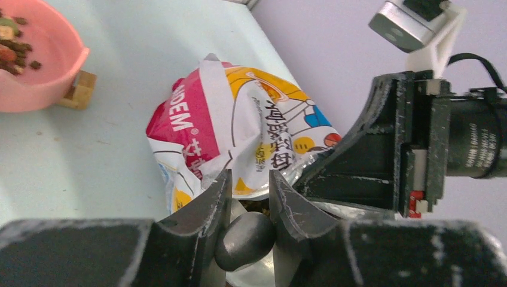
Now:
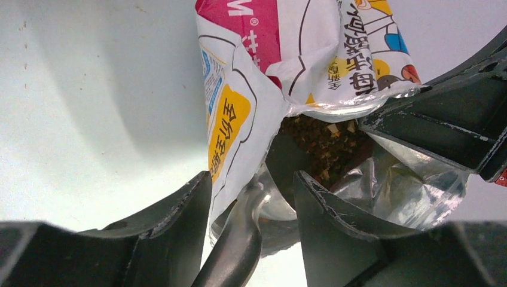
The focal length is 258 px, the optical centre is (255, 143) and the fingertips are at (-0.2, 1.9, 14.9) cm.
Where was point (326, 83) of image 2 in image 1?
[254, 166]
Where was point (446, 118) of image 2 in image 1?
[354, 172]
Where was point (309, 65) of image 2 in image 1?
[236, 155]
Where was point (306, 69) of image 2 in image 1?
[233, 159]
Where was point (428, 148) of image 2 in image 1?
[353, 201]
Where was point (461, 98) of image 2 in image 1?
[358, 154]
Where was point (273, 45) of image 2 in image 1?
[212, 145]
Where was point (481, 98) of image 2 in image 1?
[372, 150]
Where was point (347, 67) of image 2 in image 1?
[270, 150]
